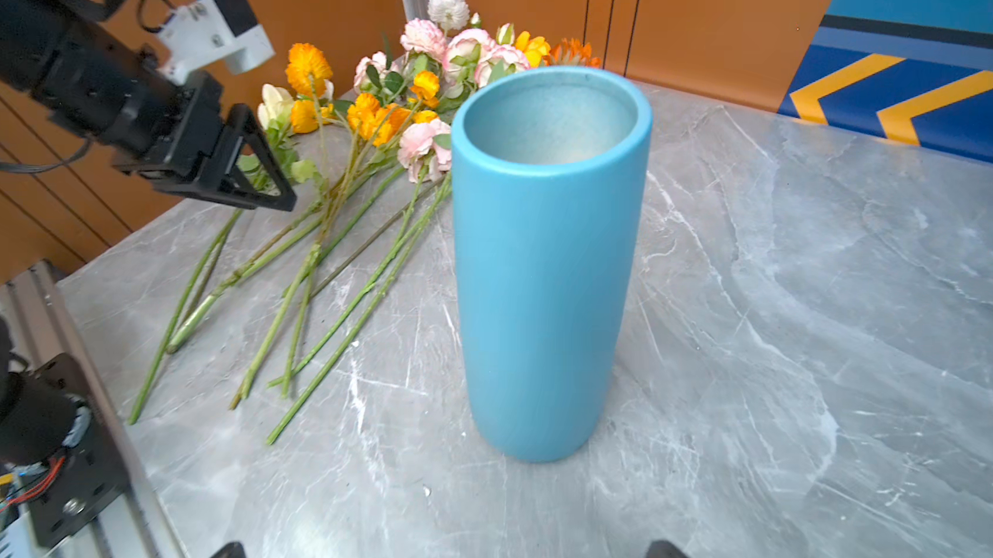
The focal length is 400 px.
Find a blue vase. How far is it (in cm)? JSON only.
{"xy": [552, 129], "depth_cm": 17.2}
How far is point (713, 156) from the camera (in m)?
0.438
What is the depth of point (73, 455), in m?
0.352
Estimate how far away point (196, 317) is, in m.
0.420
